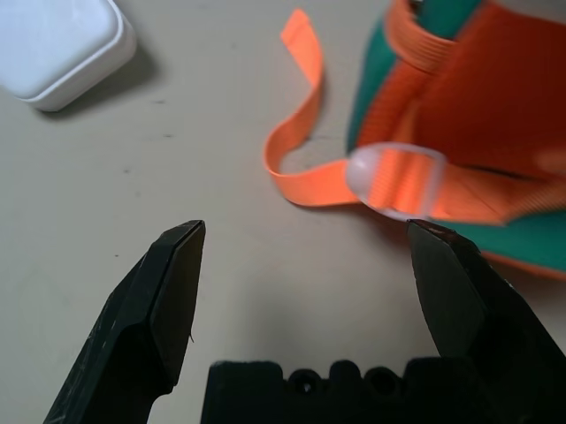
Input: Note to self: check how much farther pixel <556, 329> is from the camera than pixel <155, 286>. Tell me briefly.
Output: Depth-wise, pixel <556, 329> exceeds pixel <155, 286> by 10.8 cm.
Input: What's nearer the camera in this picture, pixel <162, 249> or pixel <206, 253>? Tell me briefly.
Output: Comparing how far pixel <162, 249> and pixel <206, 253> are from the camera, the nearer is pixel <162, 249>.
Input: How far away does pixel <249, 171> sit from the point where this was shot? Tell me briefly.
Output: The camera is separated from pixel <249, 171> by 22.4 cm.
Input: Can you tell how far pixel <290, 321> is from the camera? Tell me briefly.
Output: From the viewpoint of this photo, pixel <290, 321> is 18.5 cm away.
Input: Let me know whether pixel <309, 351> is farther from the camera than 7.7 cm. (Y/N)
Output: Y
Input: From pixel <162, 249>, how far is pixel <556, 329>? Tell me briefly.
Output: Taking depth into account, pixel <162, 249> and pixel <556, 329> are 22.3 cm apart.
